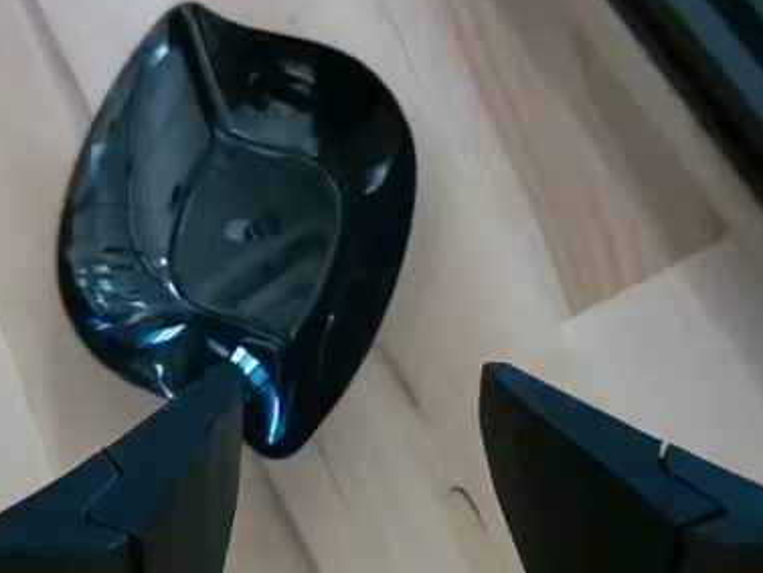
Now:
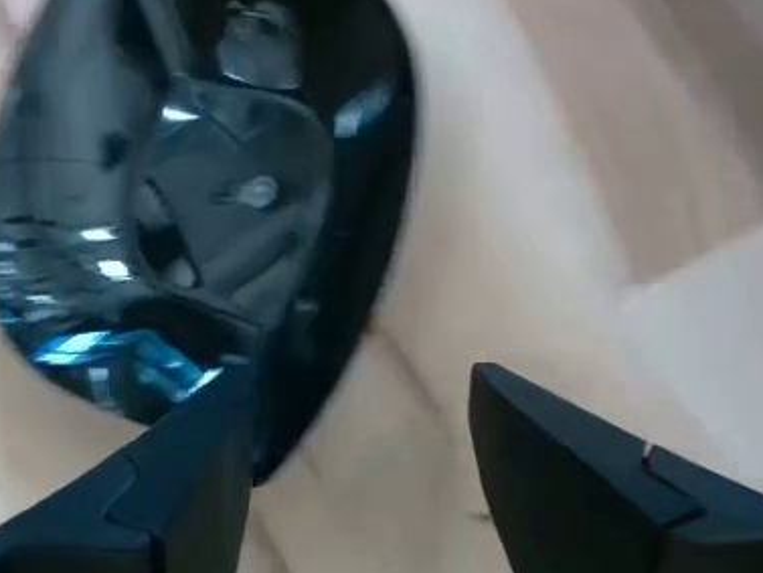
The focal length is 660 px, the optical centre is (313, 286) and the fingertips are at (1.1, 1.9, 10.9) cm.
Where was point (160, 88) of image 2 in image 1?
[208, 148]
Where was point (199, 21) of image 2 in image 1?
[240, 100]
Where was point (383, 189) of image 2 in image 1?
[390, 239]
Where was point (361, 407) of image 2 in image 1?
[364, 404]
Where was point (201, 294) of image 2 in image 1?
[235, 312]
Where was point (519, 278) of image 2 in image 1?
[487, 306]
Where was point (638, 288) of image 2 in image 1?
[575, 317]
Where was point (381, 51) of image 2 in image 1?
[392, 137]
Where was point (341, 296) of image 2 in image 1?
[352, 318]
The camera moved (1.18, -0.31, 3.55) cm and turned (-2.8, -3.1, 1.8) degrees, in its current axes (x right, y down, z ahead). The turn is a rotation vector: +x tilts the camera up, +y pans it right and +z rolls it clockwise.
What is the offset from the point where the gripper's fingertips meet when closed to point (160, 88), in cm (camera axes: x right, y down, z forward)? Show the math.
Match in image 1: (208, 148)
Lens distortion: small
Without the rotation = (208, 148) rotated by (2.8, 3.1, -1.8) degrees = (239, 118)
Shift in x = 239 - 160 = 79 px
Pixels from centre = 239 - 313 = -74 px
Depth = (focal length * move right - pixels from centre * move ahead) / shift = (660 * 1.18 - (-74) * 3.55) / 79 = (778.8 - (-262.7)) / 79 = 1041.5 / 79 = 13.2 cm
Right of the camera = (x - centre x) * depth / focal length = (160 - 313) * 13.2 / 660 = -3.1 cm
Down from the camera = (y - centre y) * depth / focal length = (88 - 286) * 13.2 / 660 = -4.0 cm
From the fingertips = (right, down, depth) - fingertips = (-3.1, -4.0, 13.2) - (1.1, 1.9, 10.9) = (-4.2, -5.9, 2.3) cm
Would closing now pinch that exact spot? no
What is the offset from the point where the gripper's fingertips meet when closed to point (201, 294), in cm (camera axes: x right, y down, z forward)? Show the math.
Match in image 1: (235, 312)
Lens distortion: small
Without the rotation = (235, 312) rotated by (2.8, 3.1, -1.8) degrees = (271, 282)
Shift in x = 271 - 201 = 70 px
Pixels from centre = 271 - 313 = -42 px
Depth = (focal length * move right - pixels from centre * move ahead) / shift = (660 * 1.18 - (-42) * 3.55) / 70 = (778.8 - (-149.1)) / 70 = 927.9 / 70 = 13.3 cm
Right of the camera = (x - centre x) * depth / focal length = (201 - 313) * 13.3 / 660 = -2.3 cm
Down from the camera = (y - centre y) * depth / focal length = (294 - 286) * 13.3 / 660 = 0.2 cm
From the fingertips = (right, down, depth) - fingertips = (-2.3, 0.2, 13.3) - (1.1, 1.9, 10.9) = (-3.4, -1.7, 2.4) cm
Would closing now pinch that exact spot? no
